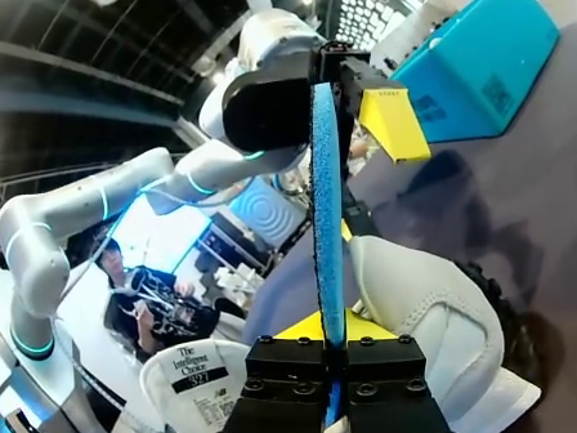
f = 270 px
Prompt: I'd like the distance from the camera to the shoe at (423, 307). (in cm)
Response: ~8.8 cm

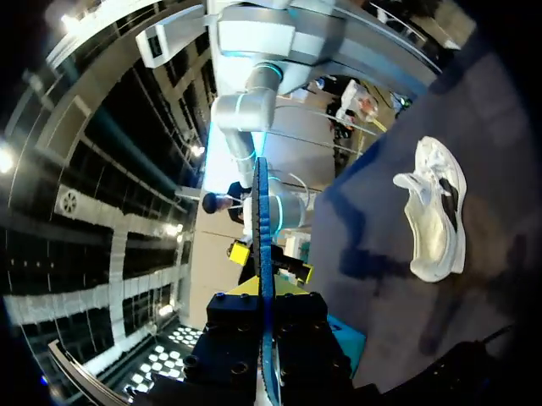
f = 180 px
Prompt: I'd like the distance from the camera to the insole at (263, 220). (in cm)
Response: ~10.5 cm

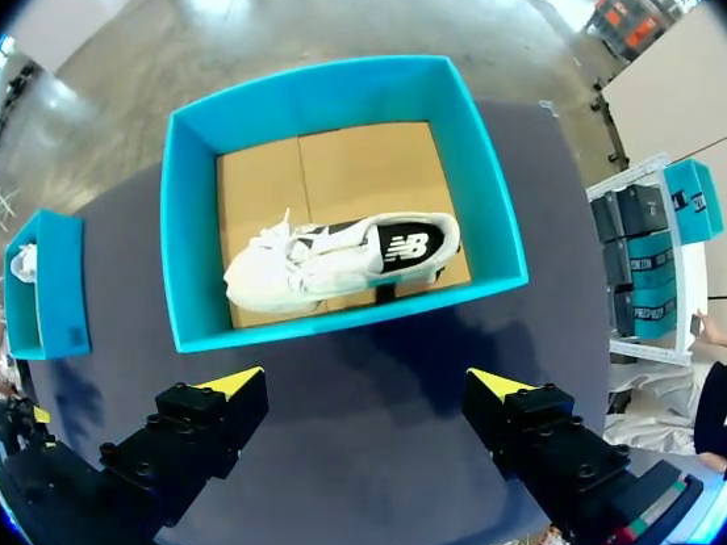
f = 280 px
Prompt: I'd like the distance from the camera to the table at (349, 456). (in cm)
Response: ~36.2 cm

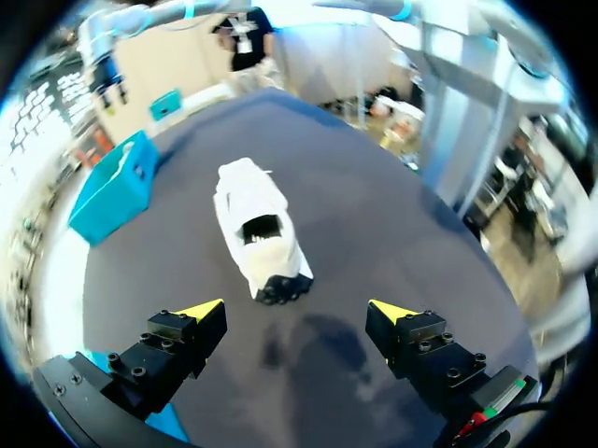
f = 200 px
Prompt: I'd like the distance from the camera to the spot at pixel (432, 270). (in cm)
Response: ~26.7 cm

